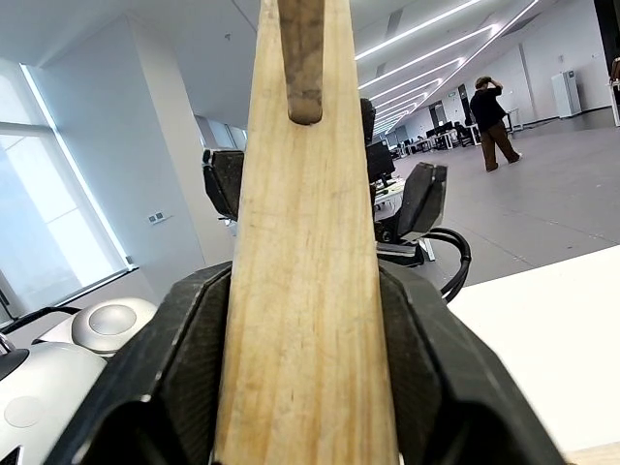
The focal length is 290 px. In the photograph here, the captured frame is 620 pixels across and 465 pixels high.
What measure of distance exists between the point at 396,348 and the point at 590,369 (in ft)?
1.573

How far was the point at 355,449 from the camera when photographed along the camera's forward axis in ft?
0.213

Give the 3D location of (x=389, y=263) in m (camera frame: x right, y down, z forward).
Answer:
(0.025, 0.004, 0.088)

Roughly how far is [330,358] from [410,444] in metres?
0.023

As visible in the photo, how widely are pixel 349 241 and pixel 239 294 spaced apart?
3.4 centimetres

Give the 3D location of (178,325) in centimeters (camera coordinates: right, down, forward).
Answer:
(-2.6, 1.5, 6.1)

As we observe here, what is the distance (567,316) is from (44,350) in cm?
67.6

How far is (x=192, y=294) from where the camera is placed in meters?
0.070

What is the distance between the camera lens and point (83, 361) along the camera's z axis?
9.38 inches

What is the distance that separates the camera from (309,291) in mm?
79

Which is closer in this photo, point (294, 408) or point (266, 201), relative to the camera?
point (294, 408)

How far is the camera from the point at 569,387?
14.41 inches

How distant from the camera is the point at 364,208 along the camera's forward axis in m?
0.090

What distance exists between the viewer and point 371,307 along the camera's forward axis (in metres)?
0.077

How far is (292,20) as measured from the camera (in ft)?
0.256

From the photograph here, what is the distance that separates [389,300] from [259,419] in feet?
0.136

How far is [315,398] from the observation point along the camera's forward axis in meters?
0.069

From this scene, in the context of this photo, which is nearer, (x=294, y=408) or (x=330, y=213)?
(x=294, y=408)

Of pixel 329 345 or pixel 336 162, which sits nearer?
pixel 329 345

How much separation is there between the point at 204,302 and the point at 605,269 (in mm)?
741

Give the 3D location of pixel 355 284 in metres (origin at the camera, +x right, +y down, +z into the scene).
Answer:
(0.013, 0.009, 0.080)
